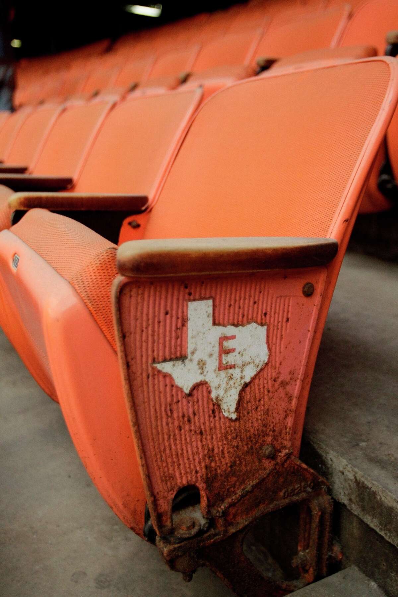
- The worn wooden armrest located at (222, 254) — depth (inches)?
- Approximately 35.6 inches.
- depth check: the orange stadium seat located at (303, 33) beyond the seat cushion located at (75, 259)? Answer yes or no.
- Yes.
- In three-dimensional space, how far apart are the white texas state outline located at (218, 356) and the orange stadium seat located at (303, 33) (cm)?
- Approximately 251.8 centimetres.
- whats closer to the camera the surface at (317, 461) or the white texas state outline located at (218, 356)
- The white texas state outline located at (218, 356).
